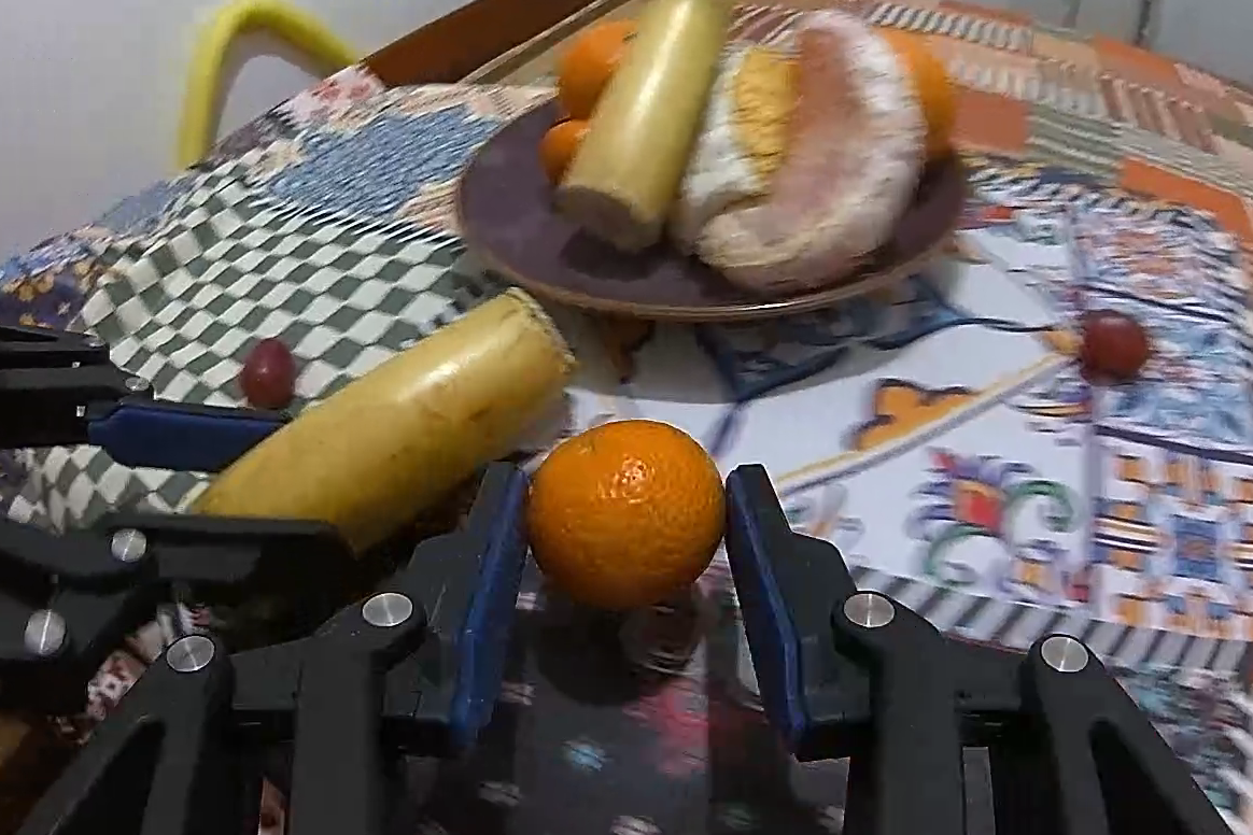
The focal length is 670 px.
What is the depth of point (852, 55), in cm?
18.6
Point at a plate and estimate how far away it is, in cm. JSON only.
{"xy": [510, 220], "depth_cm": 23.9}
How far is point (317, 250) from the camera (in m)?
0.275
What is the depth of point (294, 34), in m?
1.219
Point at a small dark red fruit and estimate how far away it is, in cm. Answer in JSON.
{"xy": [265, 380], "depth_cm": 19.4}
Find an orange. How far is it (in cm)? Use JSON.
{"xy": [624, 506], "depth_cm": 10.5}
